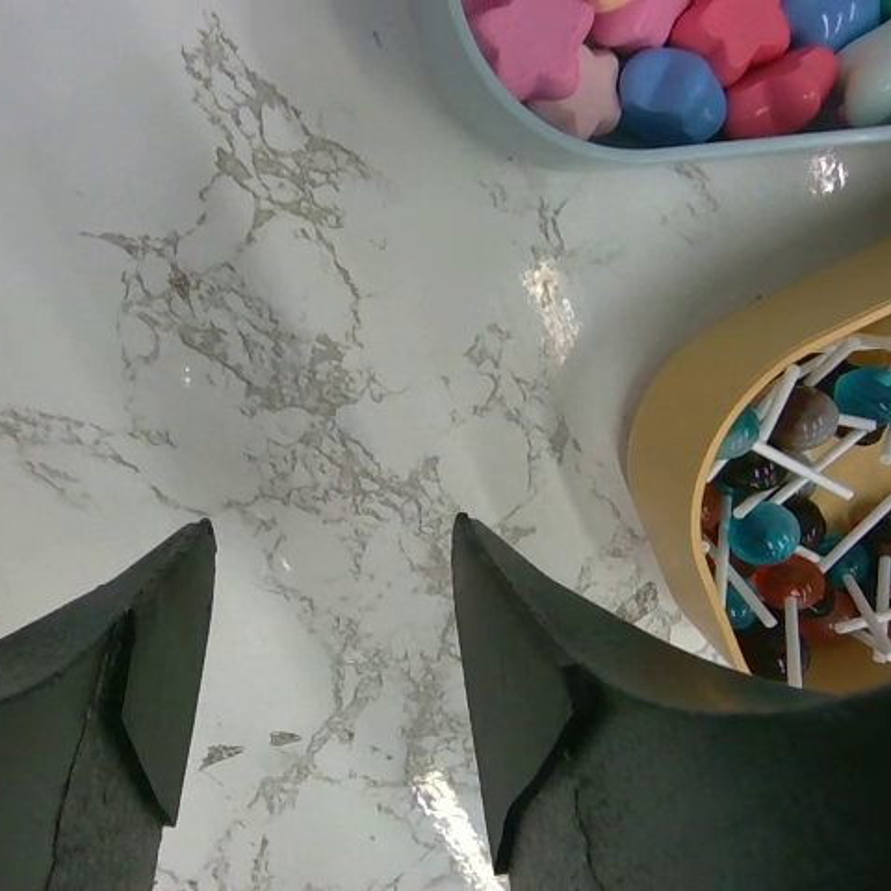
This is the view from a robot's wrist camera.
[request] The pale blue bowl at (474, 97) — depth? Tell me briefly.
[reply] 15.7 centimetres, roughly.
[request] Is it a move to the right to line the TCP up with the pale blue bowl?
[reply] yes
